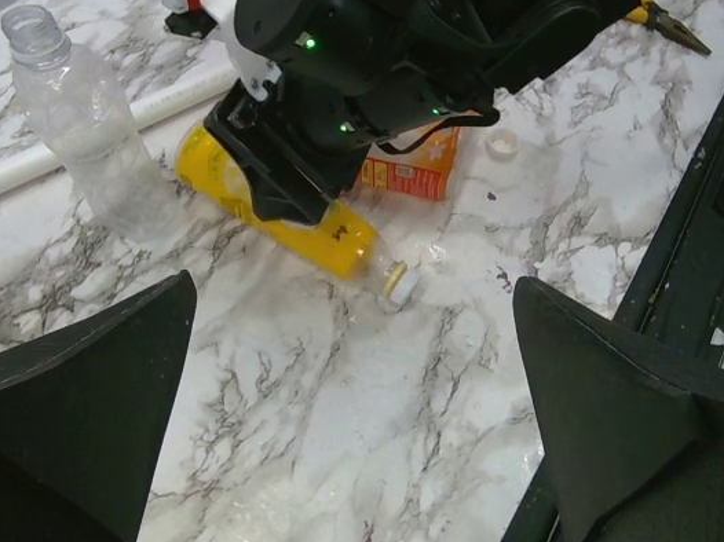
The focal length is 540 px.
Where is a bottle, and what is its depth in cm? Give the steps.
Position in the image: (68, 91)
Endpoints: (44, 143), (127, 102)
Size in pixels = sqrt((127 - 44)^2 + (143 - 102)^2) = 93 px
Actual size ≈ 5.7 cm
Distance from the camera = focal length * actual size / size in pixels = 540 * 5.7 / 93 = 33.1 cm
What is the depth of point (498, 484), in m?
0.378
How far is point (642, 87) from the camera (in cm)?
57.0
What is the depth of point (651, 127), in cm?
54.2
